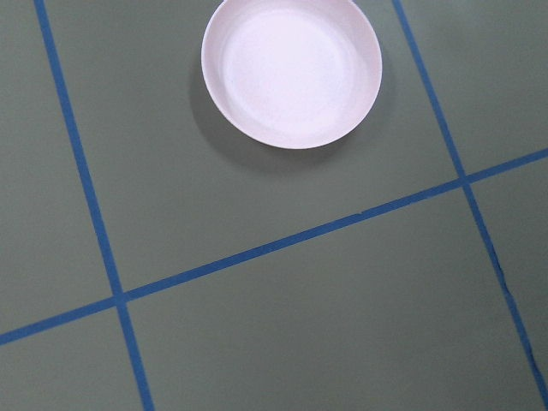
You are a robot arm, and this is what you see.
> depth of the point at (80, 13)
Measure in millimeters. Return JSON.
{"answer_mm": 441}
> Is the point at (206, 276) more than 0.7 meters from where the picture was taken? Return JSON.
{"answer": false}
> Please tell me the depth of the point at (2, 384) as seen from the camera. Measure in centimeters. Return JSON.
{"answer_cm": 38}
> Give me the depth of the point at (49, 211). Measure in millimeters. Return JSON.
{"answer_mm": 407}
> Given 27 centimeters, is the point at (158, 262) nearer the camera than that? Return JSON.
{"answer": false}
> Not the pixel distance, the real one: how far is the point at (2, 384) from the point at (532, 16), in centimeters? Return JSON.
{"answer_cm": 74}
